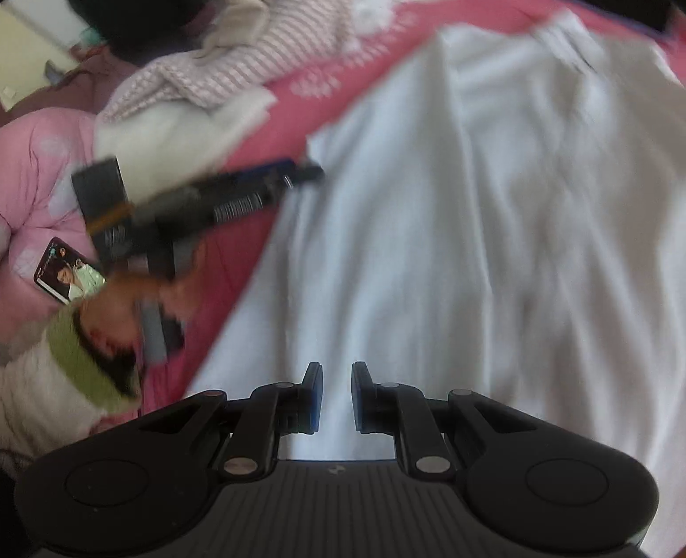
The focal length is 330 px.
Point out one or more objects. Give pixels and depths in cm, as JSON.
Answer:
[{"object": "phone", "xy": [68, 275], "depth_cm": 33.5}, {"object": "shirt", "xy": [449, 231], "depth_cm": 20.1}]

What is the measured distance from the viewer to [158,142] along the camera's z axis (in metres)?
0.34

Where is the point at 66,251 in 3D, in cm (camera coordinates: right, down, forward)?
(-38.1, -4.2, 33.7)

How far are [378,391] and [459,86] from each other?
25.0cm

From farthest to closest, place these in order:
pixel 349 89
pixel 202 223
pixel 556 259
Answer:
pixel 349 89
pixel 202 223
pixel 556 259

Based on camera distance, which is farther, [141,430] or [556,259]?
[556,259]

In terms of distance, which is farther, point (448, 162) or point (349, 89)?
point (349, 89)

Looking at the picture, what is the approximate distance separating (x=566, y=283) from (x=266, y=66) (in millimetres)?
356

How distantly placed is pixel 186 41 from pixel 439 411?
0.96 m

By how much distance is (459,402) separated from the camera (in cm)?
8.0

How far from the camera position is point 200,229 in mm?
193

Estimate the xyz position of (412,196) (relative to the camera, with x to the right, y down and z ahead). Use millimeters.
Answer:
(48, -57, 223)

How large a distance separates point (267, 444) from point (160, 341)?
0.22m

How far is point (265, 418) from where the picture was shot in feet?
0.24

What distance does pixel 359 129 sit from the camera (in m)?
0.25

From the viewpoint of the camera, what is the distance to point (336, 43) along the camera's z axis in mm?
324

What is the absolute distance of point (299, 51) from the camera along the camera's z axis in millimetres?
316

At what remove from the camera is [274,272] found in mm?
247
